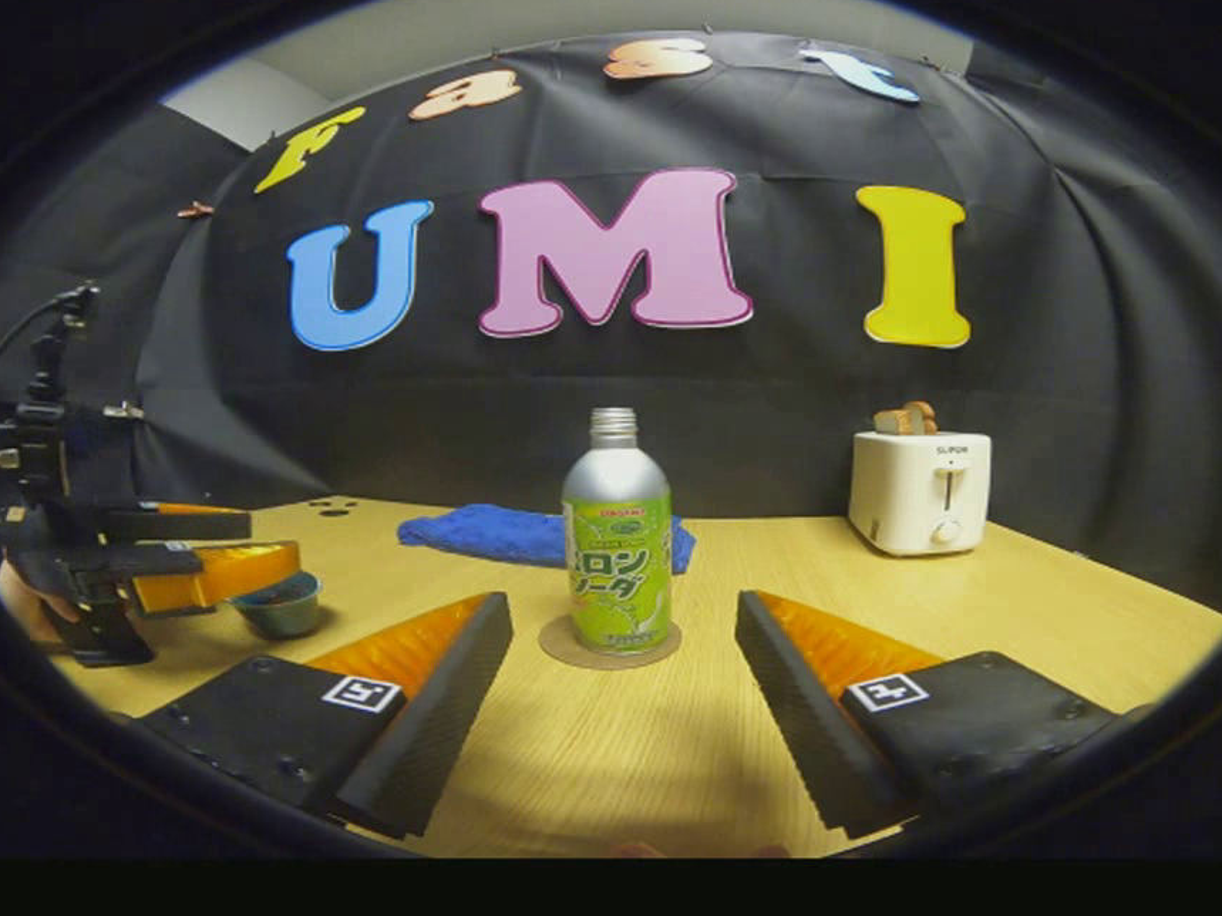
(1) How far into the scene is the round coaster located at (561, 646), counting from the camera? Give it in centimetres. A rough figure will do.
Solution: 29
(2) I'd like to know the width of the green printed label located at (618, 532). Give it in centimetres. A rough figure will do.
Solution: 6
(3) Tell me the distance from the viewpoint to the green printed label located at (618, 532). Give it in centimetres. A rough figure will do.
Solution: 26
